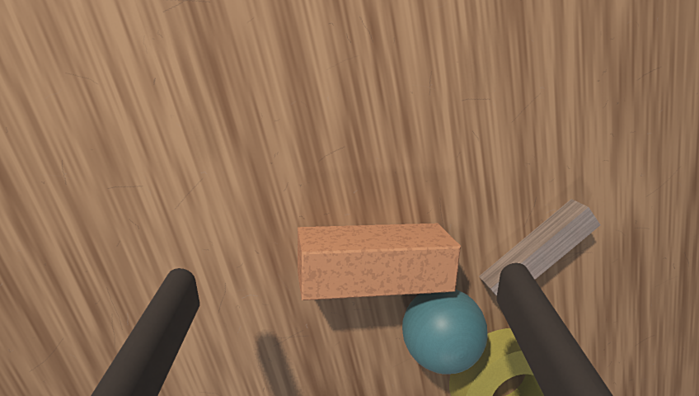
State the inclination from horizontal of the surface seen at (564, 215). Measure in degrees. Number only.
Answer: 90
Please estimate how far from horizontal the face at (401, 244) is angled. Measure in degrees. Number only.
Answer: 89
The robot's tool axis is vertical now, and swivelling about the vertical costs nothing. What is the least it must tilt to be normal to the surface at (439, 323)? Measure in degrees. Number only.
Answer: 50
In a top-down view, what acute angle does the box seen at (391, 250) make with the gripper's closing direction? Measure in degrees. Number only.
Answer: 3
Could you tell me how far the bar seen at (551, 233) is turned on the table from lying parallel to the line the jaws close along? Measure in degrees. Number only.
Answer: 40
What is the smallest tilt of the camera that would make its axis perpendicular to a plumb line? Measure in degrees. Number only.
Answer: 70
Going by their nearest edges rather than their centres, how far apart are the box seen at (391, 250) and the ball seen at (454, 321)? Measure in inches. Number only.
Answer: 0.2
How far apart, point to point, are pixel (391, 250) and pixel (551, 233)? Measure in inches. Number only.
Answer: 3.5
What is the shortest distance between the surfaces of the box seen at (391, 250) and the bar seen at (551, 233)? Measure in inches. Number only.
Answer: 1.1
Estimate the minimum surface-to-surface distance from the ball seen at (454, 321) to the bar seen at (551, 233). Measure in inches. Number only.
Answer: 0.4
